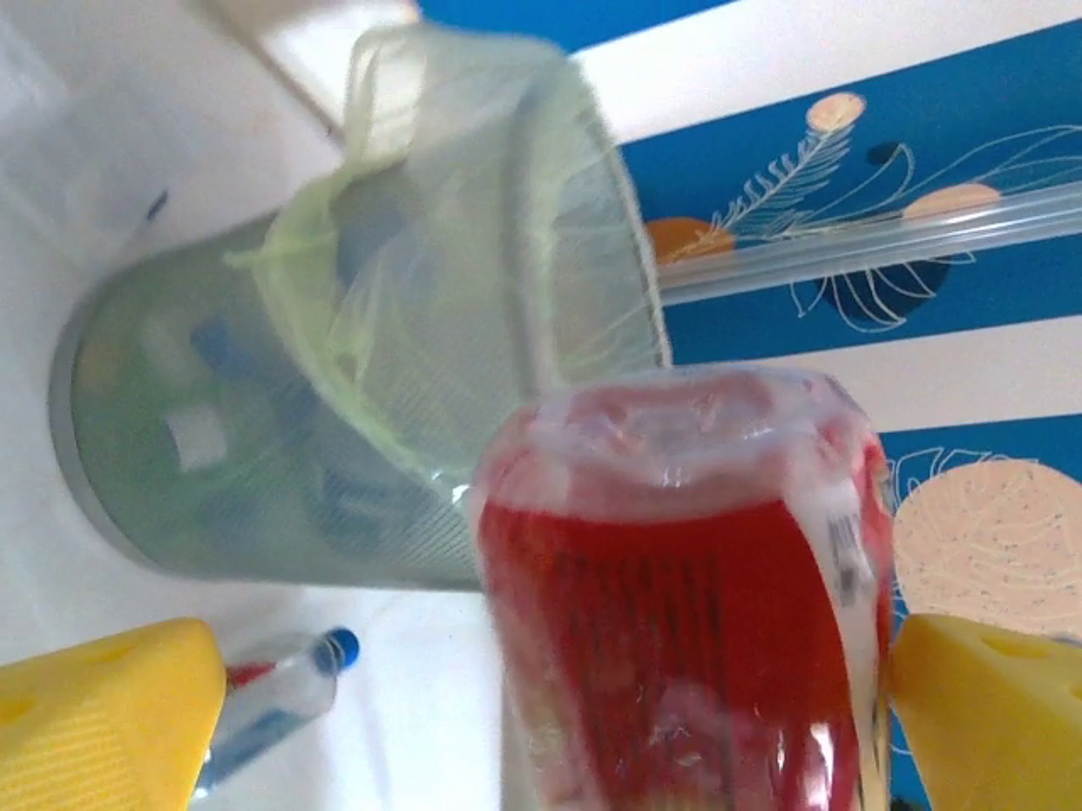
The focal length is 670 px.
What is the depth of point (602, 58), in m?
0.564
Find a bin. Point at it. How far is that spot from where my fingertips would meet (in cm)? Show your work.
Where the fingertips would meet: pixel (553, 651), depth ≈ 9.4 cm
Bin: pixel (389, 389), depth ≈ 24.5 cm
Ahead = object depth - fingertip depth = 24.5 - 9.4 = 15.1 cm
Right of the fingertips ≈ -5.8 cm
Down from the fingertips ≈ -4.0 cm
Distance = sqrt(ahead^2 + right^2 + down^2) = sqrt(15.1^2 + (-5.8)^2 + (-4.0)^2) = 16.7 cm
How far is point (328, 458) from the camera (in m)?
0.277
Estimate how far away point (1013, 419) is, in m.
0.726
